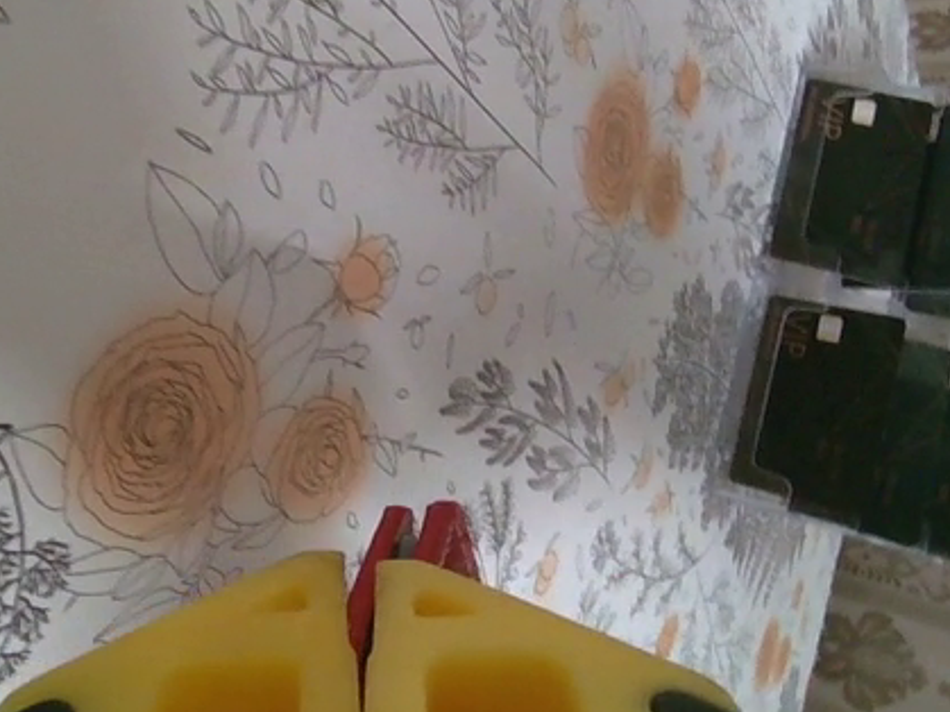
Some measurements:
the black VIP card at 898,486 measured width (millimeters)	24
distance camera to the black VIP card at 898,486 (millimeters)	367
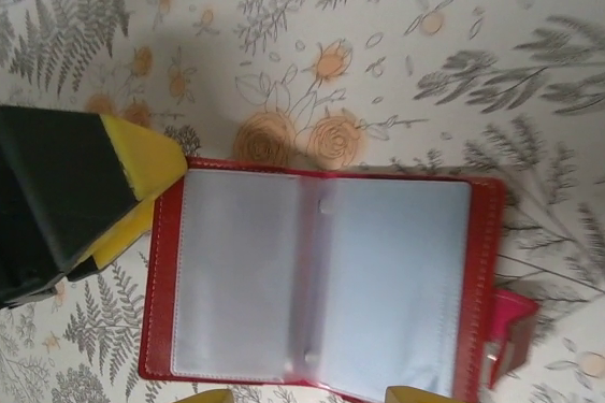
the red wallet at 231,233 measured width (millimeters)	102
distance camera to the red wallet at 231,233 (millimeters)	191
